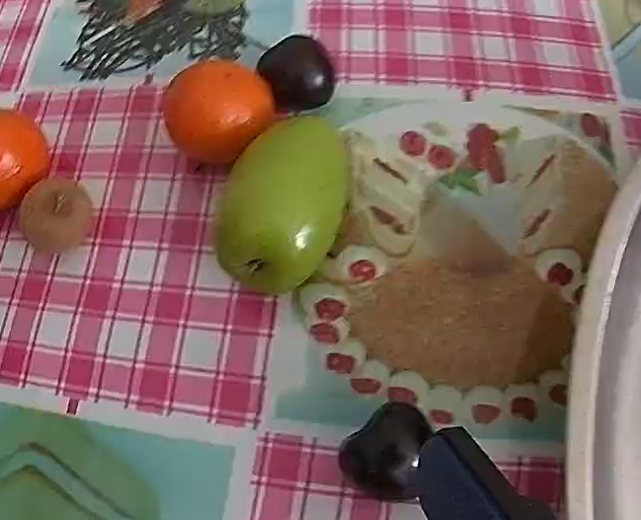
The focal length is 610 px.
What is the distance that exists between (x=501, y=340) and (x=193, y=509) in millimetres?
104

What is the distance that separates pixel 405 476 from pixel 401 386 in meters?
0.031

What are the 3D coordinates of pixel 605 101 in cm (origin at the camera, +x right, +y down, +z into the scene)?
(11.0, -5.7, 20.5)

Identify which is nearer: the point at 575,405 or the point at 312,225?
the point at 575,405

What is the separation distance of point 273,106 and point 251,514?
12.6 centimetres

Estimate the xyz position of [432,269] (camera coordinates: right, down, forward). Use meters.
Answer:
(0.035, 0.003, 0.188)

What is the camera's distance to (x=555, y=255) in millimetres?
187

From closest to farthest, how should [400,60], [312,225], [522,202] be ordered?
1. [312,225]
2. [522,202]
3. [400,60]

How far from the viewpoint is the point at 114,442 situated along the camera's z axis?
17.2 cm

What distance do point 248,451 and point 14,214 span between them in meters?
0.124

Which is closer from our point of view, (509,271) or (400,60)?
(509,271)

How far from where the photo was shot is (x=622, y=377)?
0.548 ft

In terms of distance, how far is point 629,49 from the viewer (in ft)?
0.701

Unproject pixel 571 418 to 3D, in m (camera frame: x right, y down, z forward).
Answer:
(0.064, 0.038, 0.138)

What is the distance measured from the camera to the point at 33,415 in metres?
0.175

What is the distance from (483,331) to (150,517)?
0.114 m

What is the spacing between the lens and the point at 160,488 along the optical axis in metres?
0.167

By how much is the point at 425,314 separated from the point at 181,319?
76mm

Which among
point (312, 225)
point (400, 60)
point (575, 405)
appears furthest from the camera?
point (400, 60)

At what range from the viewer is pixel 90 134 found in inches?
8.45

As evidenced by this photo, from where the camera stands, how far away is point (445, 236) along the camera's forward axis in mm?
192

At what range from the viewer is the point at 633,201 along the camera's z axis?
0.157m
